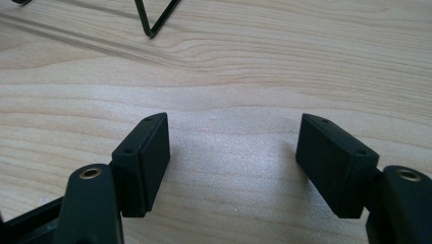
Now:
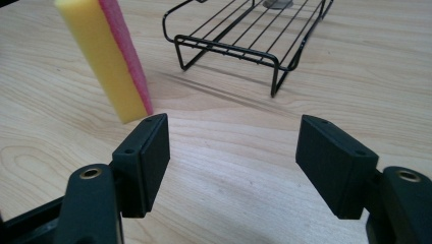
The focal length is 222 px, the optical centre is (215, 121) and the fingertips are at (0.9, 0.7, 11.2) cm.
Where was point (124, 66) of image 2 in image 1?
out of view
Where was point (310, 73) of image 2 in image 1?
[209, 1]
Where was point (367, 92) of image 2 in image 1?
[280, 22]
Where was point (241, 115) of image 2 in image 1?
[101, 70]
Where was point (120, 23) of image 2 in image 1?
out of view
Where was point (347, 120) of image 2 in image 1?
[251, 64]
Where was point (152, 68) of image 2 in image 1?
out of view
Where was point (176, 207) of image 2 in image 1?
out of view
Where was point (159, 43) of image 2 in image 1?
out of view
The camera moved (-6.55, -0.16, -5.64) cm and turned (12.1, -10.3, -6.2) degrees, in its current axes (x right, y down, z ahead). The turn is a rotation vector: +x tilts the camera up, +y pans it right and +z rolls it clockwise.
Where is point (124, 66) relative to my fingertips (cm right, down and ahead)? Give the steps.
Same point in image 1: out of view, so can't triangulate
Estimated depth ~ 16.9 cm
Right of the camera = (x - centre x) * depth / focal length = (124 - 215) * 16.9 / 222 = -6.9 cm
Down from the camera = (y - centre y) * depth / focal length = (66 - 121) * 16.9 / 222 = -4.2 cm
From the fingertips = (right, down, depth) - fingertips = (-6.9, -4.2, 16.9) - (0.9, 0.7, 11.2) = (-7.8, -4.9, 5.7) cm
Between the fingers? no
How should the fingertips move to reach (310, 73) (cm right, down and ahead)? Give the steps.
Same point in image 1: (209, 1)
Lens distortion: small
Without the rotation = (209, 1) rotated by (-12.1, 10.3, 6.2) degrees = (258, 57)
Shift in x = 258 - 310 = -52 px
Pixels from centre = 258 - 215 = 43 px
Depth = (focal length * move right - pixels from centre * move ahead) / shift = (222 * (-6.55) - 43 * (-5.64)) / (-52) = (-1454.1 - (-242.52)) / (-52) = -1211.58 / (-52) = 23.3 cm
Right of the camera = (x - centre x) * depth / focal length = (310 - 215) * 23.3 / 222 = 10.0 cm
Down from the camera = (y - centre y) * depth / focal length = (73 - 121) * 23.3 / 222 = -5.0 cm
From the fingertips = (right, down, depth) - fingertips = (10.0, -5.0, 23.3) - (0.9, 0.7, 11.2) = (9.1, -5.7, 12.1) cm
Between the fingers? no
